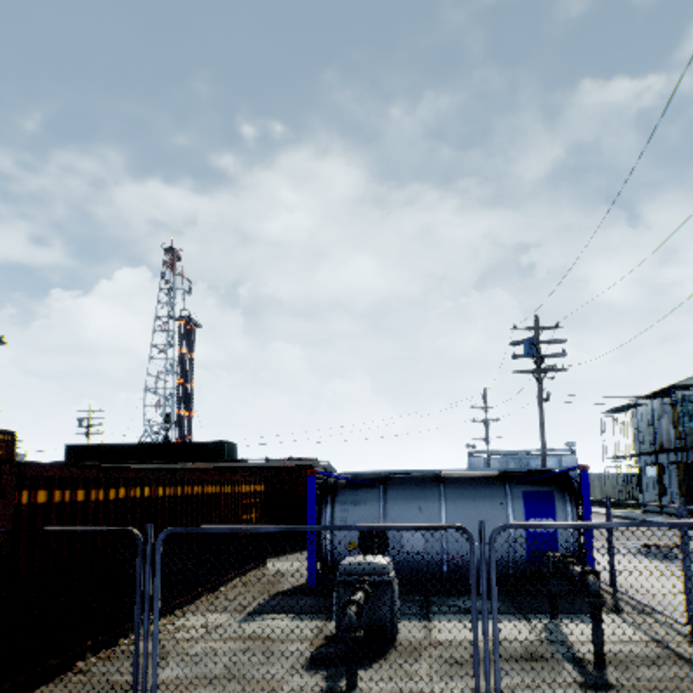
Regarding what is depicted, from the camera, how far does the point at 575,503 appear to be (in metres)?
12.9

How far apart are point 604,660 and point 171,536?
8.44m

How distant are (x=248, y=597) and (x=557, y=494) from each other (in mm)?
7873

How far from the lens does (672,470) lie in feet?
138

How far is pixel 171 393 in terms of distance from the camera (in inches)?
3039

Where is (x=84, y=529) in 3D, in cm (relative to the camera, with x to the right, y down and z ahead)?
(-301, 217, 639)

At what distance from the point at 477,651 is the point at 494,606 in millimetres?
510

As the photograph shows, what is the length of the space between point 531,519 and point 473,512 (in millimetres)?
1383

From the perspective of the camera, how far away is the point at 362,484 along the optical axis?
45.6ft

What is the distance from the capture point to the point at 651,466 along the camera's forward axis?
142 feet

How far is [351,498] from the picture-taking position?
13697 millimetres

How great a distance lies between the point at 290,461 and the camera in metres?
25.2

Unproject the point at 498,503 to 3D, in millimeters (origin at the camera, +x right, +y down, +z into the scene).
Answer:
(3747, 3935, 13141)

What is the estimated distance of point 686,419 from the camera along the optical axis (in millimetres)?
40075

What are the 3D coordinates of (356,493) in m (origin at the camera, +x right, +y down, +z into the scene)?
(0.29, 3.81, 13.77)

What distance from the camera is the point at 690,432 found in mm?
39080
